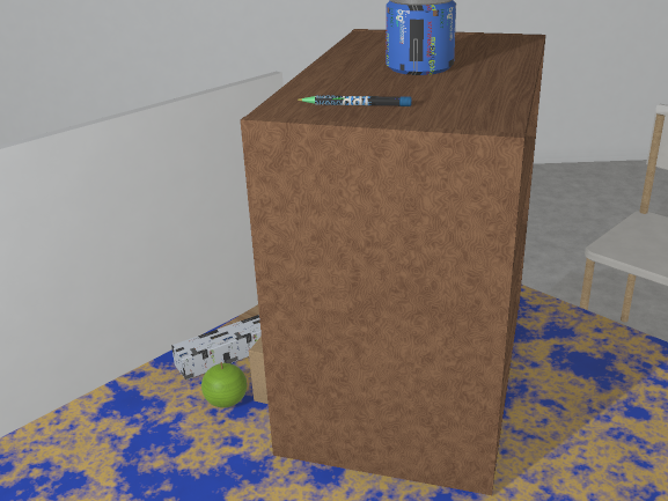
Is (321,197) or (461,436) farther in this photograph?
(461,436)

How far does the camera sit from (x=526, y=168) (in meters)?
1.019

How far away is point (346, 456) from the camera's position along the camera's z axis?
947mm

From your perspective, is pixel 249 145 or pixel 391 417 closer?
pixel 249 145

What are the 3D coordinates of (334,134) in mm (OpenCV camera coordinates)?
(0, -116, 747)

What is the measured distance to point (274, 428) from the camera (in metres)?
0.960

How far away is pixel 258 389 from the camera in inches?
42.07

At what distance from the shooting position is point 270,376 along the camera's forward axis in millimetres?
921

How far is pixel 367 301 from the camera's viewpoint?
0.828 metres

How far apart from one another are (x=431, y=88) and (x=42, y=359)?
979 millimetres

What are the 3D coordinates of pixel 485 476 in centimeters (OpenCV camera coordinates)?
(18.3, 27.2, 89.6)

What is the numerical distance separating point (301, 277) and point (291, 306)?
43 millimetres

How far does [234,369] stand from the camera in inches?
41.89

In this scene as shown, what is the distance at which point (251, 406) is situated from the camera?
3.534 feet

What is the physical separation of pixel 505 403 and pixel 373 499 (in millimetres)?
262

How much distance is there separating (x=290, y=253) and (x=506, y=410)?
429mm
